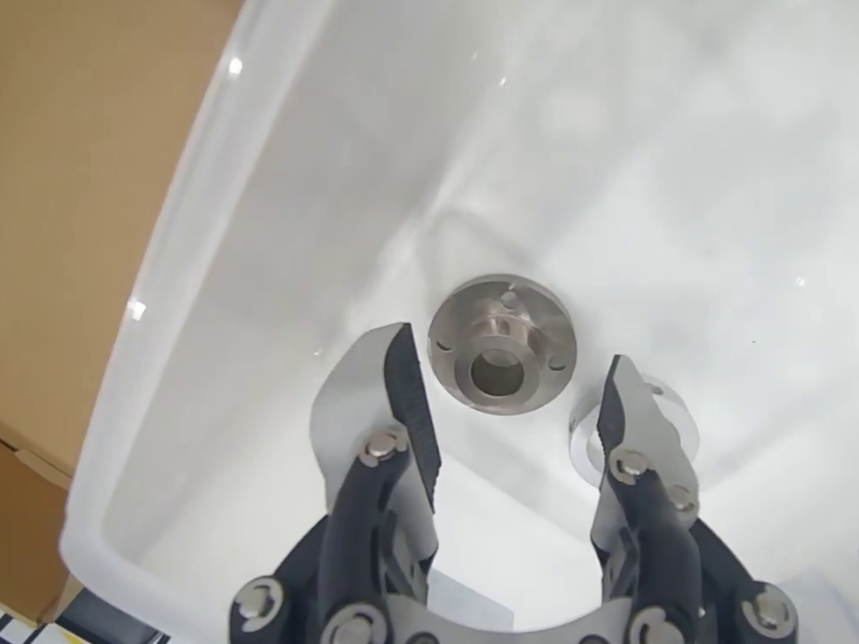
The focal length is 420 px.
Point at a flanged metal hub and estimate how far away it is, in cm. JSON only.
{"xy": [500, 349], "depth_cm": 15.2}
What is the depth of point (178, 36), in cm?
11.9
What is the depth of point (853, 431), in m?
0.166
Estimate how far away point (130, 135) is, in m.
0.135
